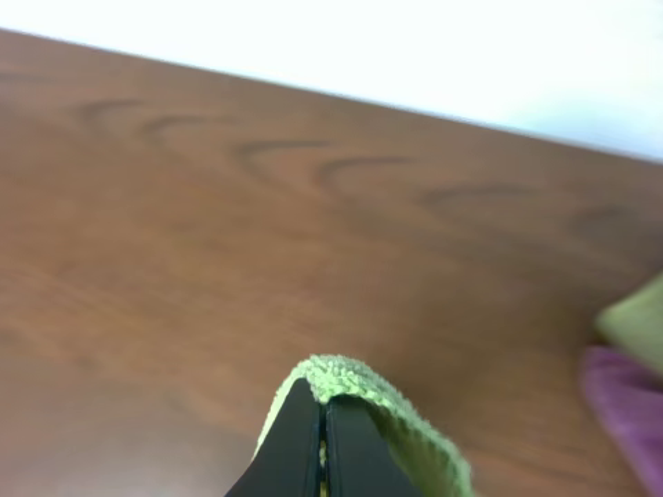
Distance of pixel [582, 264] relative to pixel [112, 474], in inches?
About 16 in apart.
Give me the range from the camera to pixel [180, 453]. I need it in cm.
The depth is 34 cm.
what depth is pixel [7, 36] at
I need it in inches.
It's roughly 23 in from the lens.
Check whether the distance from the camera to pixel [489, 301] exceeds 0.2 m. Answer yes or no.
yes
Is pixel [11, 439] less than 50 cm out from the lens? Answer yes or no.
yes
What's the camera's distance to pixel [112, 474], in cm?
Roughly 33 cm.
